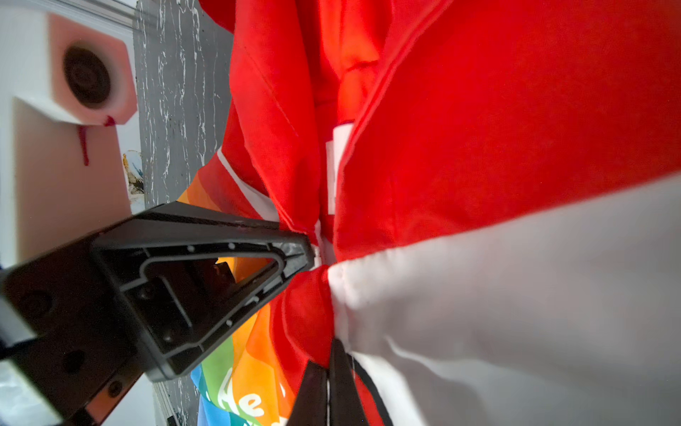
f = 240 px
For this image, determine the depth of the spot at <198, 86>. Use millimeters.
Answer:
The camera is 245 mm from the spot at <198, 86>.
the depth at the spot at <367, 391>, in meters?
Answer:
0.094 m or so.
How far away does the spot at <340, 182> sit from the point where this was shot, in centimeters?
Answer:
Roughly 8.6 cm from the viewpoint.
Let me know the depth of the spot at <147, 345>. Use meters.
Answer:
The depth is 0.104 m.
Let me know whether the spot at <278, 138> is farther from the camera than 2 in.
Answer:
Yes.
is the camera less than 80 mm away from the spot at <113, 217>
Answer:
No.
